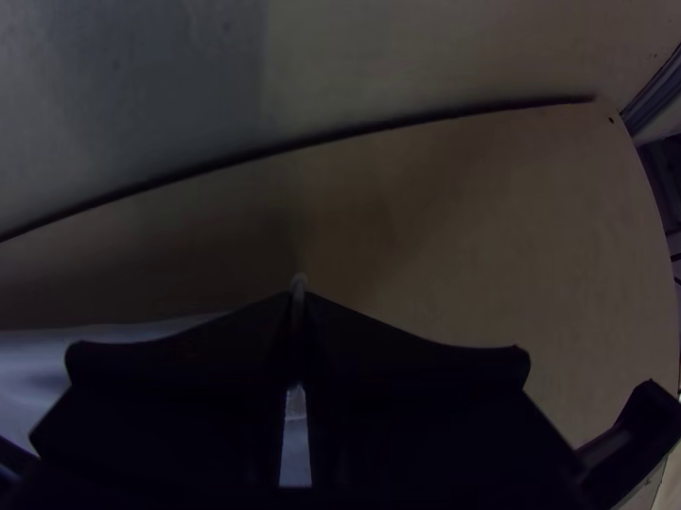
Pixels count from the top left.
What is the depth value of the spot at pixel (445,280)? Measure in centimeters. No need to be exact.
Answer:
17cm
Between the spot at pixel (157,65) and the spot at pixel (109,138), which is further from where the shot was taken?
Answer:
the spot at pixel (109,138)
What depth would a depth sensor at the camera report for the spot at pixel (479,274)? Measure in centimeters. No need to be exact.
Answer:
17cm
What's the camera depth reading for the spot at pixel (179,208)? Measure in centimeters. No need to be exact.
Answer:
18cm
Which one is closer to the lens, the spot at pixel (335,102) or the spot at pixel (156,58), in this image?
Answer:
the spot at pixel (156,58)
